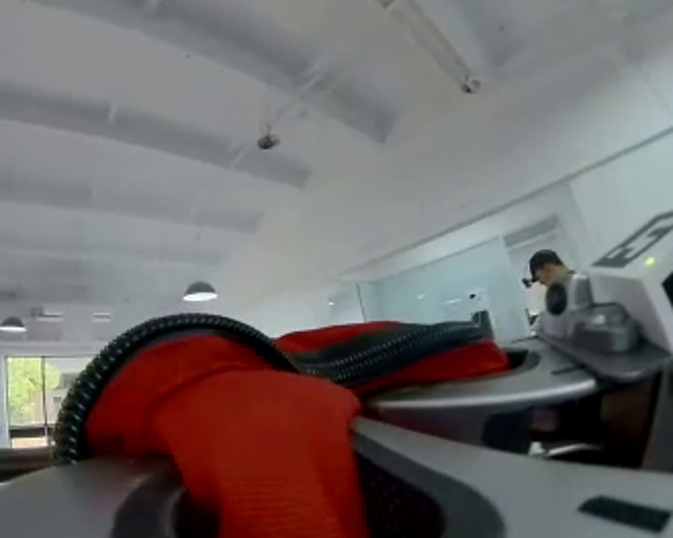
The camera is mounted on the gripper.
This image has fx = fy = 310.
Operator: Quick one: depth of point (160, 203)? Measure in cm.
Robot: About 408.1 cm.
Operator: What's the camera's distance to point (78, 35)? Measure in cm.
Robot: 155.8 cm, roughly.
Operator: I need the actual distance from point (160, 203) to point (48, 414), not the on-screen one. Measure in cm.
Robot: Roughly 565.4 cm in a straight line.
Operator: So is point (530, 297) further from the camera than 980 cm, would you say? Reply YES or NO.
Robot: NO
